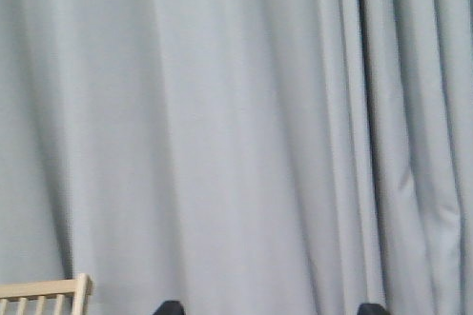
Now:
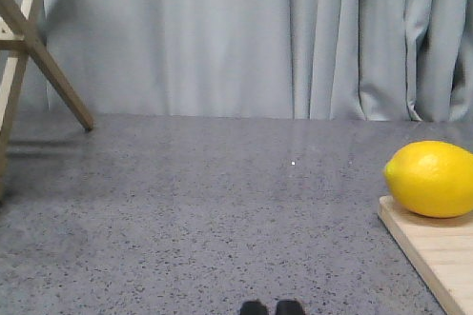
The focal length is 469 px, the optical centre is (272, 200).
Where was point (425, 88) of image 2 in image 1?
out of view
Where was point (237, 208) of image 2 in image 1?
out of view
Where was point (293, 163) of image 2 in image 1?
out of view
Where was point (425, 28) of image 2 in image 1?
out of view
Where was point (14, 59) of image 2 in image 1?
out of view
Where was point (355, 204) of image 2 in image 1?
out of view
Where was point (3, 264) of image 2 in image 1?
out of view
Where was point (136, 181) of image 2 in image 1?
out of view
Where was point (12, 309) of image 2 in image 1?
out of view
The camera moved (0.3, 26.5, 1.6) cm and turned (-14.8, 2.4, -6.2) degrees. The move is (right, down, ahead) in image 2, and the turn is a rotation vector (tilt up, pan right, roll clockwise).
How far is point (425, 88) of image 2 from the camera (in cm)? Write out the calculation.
Match in image 1: out of view, so can't triangulate
Depth by eye ≈ 73.6 cm
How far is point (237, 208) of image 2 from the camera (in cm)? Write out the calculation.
Match in image 1: out of view, so can't triangulate
Depth by eye ≈ 44.9 cm
